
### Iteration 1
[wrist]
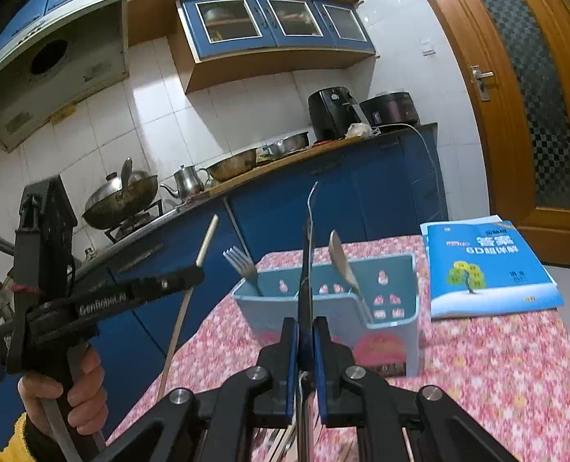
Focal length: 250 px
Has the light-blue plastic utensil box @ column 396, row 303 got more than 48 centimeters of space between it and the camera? No
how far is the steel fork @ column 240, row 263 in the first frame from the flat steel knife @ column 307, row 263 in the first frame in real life Roughly 17.5 centimeters.
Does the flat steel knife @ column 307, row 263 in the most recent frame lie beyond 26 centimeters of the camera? No

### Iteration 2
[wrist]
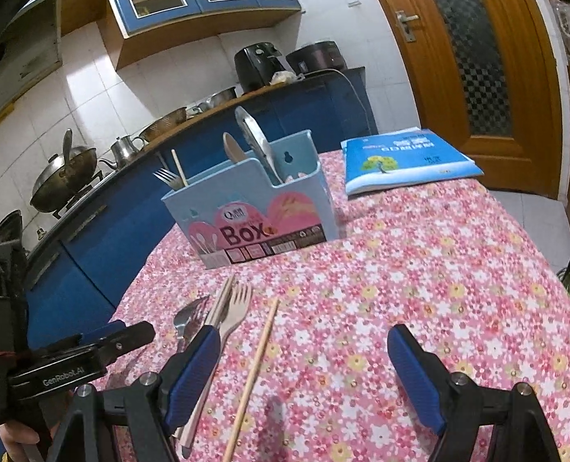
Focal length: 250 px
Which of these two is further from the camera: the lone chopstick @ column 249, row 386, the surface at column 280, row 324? The surface at column 280, row 324 is the more distant one.
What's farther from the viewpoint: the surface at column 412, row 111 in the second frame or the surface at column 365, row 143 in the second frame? The surface at column 412, row 111 in the second frame is the farther one.
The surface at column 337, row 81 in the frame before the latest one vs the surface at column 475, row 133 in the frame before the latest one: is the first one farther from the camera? Yes
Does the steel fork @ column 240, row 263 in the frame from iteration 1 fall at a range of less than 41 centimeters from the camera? Yes
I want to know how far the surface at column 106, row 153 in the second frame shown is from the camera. I'd say 91.0 centimeters.
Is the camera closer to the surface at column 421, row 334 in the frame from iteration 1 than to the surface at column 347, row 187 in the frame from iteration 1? Yes
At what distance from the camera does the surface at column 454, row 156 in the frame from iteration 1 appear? Approximately 117.2 centimeters.
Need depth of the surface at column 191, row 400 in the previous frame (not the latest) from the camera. 5.8 centimeters, roughly.
